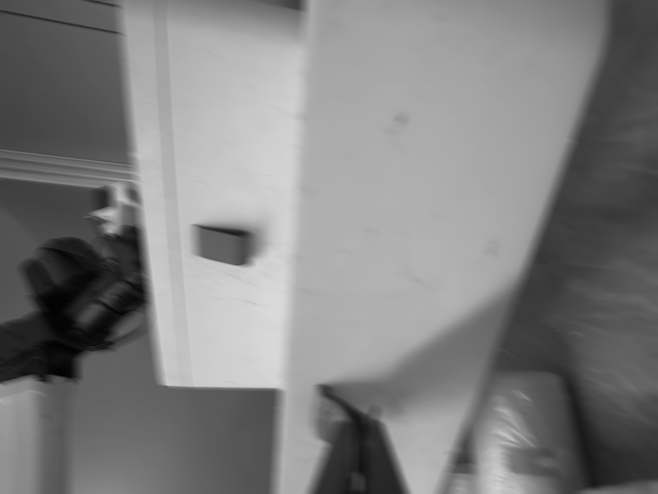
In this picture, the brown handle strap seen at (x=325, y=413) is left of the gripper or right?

Left.

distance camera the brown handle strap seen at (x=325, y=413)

10.3cm.

